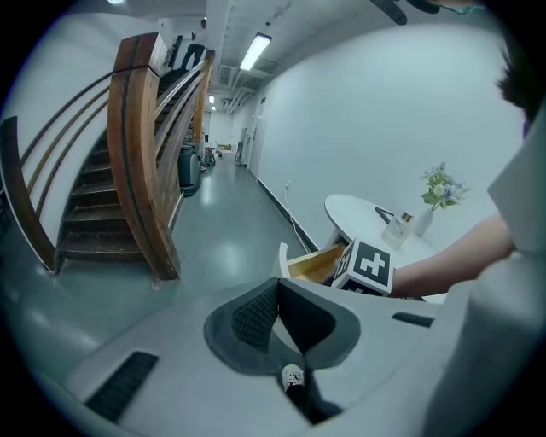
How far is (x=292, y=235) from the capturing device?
1.417m

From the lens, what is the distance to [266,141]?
2185 millimetres

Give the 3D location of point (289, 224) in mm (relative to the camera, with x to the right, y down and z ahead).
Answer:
(179, 96, 1604)

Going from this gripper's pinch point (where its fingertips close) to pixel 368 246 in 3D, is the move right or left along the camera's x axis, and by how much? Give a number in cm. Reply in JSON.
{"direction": "right", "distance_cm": 12.4}

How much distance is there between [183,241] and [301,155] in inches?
57.63

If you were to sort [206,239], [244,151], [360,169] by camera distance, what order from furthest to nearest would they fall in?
[244,151] → [206,239] → [360,169]

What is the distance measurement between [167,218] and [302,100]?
6.328 ft

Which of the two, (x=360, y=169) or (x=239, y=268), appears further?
(x=239, y=268)

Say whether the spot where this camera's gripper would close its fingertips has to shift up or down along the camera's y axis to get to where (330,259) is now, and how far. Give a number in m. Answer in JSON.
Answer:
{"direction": "down", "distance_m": 0.117}

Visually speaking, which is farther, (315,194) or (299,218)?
(299,218)

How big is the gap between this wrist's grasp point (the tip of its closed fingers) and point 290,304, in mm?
29

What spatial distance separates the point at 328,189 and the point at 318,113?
2.569 feet

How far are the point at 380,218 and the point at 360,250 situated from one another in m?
0.411

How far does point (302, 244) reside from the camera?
1.333m

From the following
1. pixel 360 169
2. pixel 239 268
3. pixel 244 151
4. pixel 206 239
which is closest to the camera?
pixel 360 169

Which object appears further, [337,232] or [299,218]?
[299,218]

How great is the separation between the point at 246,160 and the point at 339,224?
3545 millimetres

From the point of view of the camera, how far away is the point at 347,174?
86.8 cm

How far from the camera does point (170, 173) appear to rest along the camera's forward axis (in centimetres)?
99.8

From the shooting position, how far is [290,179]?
5.139ft

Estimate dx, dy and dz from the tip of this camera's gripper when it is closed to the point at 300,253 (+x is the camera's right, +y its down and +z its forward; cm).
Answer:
(23.9, 31.2, 110.3)

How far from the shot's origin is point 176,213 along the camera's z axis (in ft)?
3.907

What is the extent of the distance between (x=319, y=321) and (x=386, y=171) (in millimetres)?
911

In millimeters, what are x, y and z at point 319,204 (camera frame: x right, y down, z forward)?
(409, -111, 1156)

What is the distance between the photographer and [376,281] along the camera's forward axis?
0.120 meters

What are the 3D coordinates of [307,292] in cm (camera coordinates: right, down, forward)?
(2.2, 5.2, 7.9)

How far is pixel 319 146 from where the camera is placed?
1090 mm
